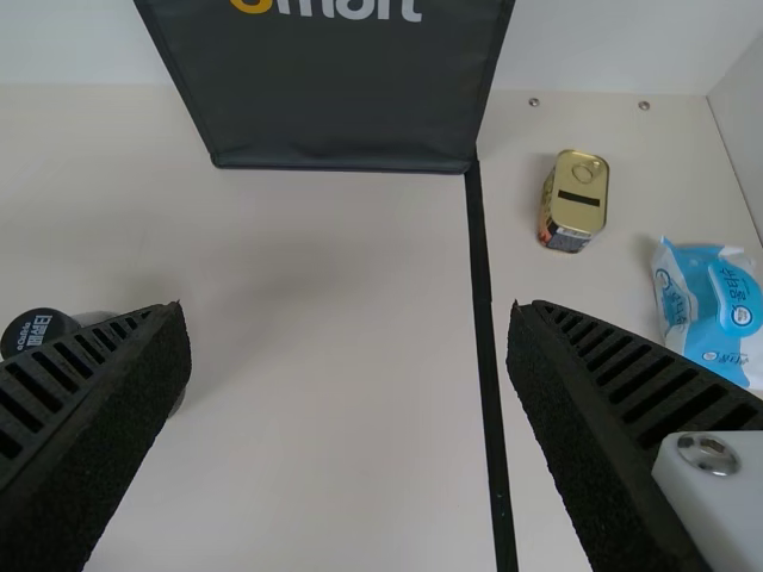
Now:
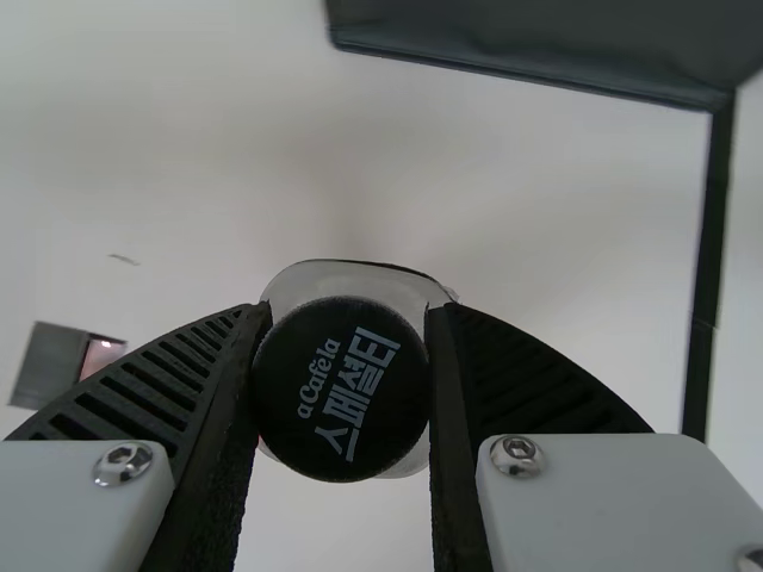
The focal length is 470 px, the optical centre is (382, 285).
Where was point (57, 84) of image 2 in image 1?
[21, 213]
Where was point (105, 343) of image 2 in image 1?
hidden
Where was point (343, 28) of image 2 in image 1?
[222, 154]
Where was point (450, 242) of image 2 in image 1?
[305, 275]
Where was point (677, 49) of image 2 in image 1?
[420, 139]
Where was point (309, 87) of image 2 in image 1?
[202, 193]
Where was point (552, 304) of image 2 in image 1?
[379, 304]
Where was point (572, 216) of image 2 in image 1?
[386, 247]
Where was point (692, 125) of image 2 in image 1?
[454, 183]
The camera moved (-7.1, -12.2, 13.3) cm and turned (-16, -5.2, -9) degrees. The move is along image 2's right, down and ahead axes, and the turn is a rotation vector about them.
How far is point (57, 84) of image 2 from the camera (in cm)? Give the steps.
Same point in image 1: (21, 213)
Lens distortion: small
Without the rotation = (21, 213) rotated by (16, 5.2, 9) degrees = (79, 22)
Parallax in y = 22 - 84 = -62 px
Pixels from centre = 22 - 285 = -263 px
Depth = (focal length * move down - pixels from centre * move ahead) / parallax = (470 * (-12.2) - (-263) * 13.3) / (-62) = (-5734 - (-3497.9)) / (-62) = -2236.1 / (-62) = 36.1 cm
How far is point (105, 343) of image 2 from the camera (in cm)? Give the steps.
Same point in image 1: hidden, so can't triangulate
Depth by eye: about 32.9 cm
